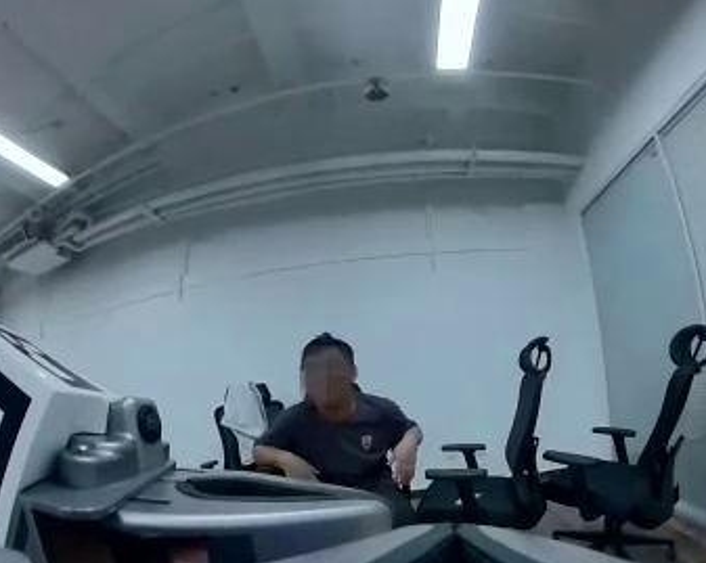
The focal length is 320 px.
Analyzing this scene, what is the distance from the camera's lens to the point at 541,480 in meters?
1.033

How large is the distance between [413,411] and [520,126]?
108.06 inches

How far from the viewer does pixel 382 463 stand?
1.122m

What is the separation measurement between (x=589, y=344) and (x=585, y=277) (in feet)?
1.953

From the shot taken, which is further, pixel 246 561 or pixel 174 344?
pixel 174 344

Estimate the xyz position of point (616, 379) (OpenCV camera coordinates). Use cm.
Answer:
(191.4, 63.8, 169.9)

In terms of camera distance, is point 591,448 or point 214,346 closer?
point 591,448

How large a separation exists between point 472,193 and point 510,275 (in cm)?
88.8

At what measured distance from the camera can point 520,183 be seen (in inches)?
110.78

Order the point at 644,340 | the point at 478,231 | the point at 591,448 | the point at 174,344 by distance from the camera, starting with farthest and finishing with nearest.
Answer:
1. the point at 174,344
2. the point at 478,231
3. the point at 591,448
4. the point at 644,340

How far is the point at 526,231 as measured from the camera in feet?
8.552

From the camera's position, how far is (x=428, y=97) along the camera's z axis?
2526 millimetres

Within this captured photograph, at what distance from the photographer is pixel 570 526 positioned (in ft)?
3.662

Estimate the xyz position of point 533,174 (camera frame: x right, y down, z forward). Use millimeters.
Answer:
(1428, -985, 2421)

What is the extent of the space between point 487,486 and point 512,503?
238 millimetres

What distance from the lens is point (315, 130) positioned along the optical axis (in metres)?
3.032

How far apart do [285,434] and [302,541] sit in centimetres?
118.4

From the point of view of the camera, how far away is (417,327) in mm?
2544

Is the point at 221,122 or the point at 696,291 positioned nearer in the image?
the point at 696,291

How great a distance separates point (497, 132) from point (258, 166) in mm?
2302

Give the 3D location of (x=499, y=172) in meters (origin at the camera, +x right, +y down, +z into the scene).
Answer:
(1.140, -0.961, 2.476)

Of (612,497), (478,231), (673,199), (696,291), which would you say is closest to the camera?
(612,497)

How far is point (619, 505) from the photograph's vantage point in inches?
26.47
